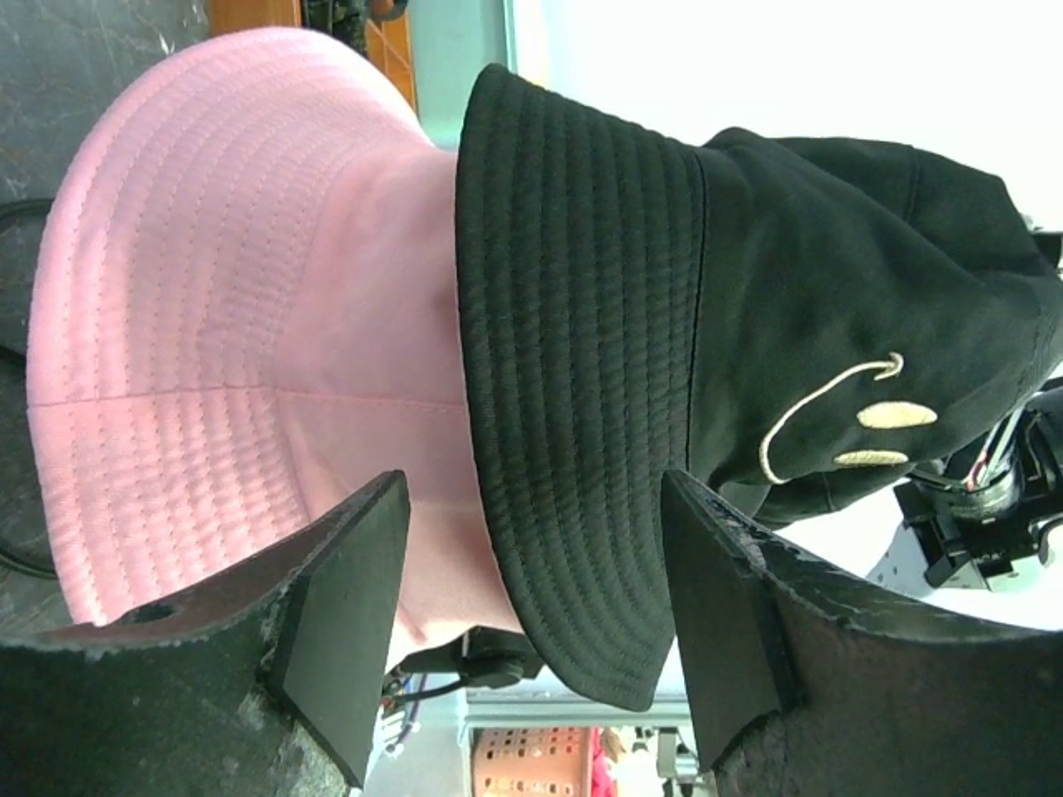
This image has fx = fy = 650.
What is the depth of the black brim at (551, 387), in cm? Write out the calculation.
Real size ≈ 5.7 cm
Endpoints: (467, 381), (688, 397)
Size in pixels = √((688 - 467)² + (397 - 381)²) = 222 px
Depth = focal length × real size / size in pixels = 650 × 5.7 / 222 = 16.7 cm
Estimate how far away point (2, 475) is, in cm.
21.5
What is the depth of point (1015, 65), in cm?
79.0
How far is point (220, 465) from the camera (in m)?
0.163
